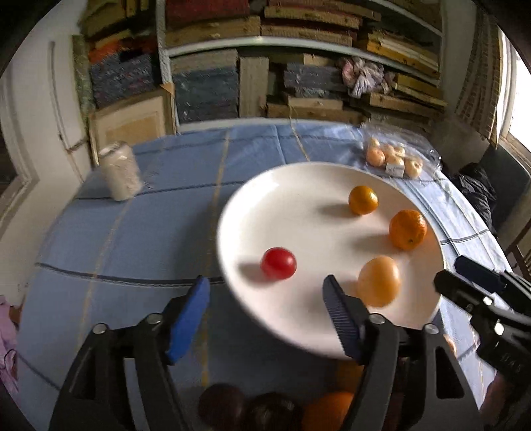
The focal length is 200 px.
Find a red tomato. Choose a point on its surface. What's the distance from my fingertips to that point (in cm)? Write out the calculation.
Where the fingertips would meet: pixel (266, 278), depth ≈ 13.1 cm
Red tomato: pixel (279, 264), depth ≈ 17.0 cm
Forward = object depth - fingertip depth = 17.0 - 13.1 = 3.9 cm
Right of the fingertips ≈ 1.1 cm
Down from the fingertips ≈ -0.2 cm
Distance = √(forward² + right² + down²) = √(3.9² + 1.1² + (-0.2)²) = 4.1 cm
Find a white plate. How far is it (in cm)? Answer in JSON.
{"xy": [294, 207], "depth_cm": 25.9}
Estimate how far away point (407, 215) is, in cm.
19.0
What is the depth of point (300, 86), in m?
0.985
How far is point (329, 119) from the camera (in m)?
1.131
